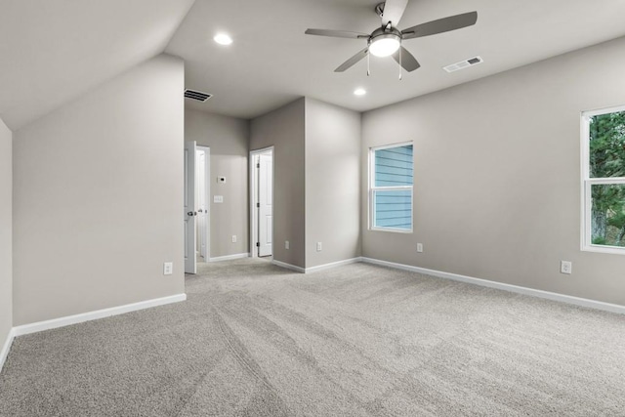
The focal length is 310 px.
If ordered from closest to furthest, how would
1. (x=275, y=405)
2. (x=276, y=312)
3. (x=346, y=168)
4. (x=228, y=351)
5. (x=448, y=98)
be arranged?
(x=275, y=405), (x=228, y=351), (x=276, y=312), (x=448, y=98), (x=346, y=168)

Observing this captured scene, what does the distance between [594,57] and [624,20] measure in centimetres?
47

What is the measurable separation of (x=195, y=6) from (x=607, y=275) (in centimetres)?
445

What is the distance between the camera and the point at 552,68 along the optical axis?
10.9ft

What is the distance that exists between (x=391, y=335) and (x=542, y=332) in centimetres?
127

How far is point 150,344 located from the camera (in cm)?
230

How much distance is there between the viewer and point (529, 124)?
11.4 ft

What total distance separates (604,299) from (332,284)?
2.78 m

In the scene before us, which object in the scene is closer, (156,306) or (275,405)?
(275,405)

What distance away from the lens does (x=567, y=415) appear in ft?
5.13

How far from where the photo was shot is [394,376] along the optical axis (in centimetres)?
189

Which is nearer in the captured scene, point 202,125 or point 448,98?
point 448,98

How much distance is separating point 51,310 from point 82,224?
2.44ft

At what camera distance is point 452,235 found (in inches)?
166

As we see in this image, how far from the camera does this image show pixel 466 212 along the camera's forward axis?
13.4 ft

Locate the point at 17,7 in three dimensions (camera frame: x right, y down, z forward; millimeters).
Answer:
(-1005, -684, 1044)

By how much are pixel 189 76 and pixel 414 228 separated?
12.2 feet

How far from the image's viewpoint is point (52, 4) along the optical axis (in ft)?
3.81

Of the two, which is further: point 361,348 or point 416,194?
point 416,194

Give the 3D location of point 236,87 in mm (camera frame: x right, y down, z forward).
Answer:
(-1009, -1614, 4090)

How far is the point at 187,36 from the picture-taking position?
2807mm

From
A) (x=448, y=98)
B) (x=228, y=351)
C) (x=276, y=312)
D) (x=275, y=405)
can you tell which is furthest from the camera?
(x=448, y=98)

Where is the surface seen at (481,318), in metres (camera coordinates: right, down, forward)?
(1.57, 1.02, 2.84)
